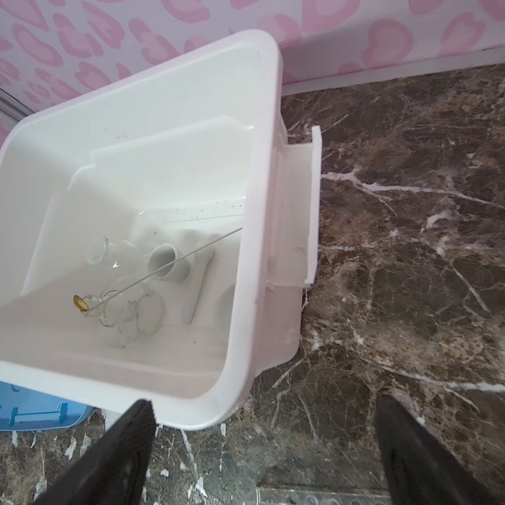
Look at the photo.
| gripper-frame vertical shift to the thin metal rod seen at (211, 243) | 2.7 in down |
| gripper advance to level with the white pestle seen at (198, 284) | 9.4 in |
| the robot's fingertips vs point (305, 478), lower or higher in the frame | higher |
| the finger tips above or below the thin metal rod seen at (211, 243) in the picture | below |
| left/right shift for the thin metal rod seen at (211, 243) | 2.5 in to the left |
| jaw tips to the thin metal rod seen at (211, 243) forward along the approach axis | 10.8 in |
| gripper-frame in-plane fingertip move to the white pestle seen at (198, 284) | 3.0 in to the left, then 4.1 in down |
